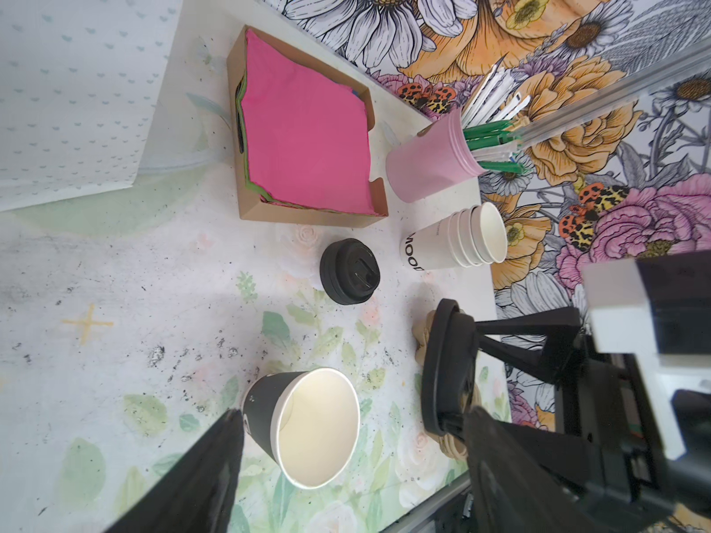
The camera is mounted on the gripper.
Suppose the camera faces due south. Is the lid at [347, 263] on the east or west side of the paper cup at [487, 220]? -> east
Numbering them 1 and 2 from the right in this photo, which gets number 1, the lid or the paper cup? -> the paper cup
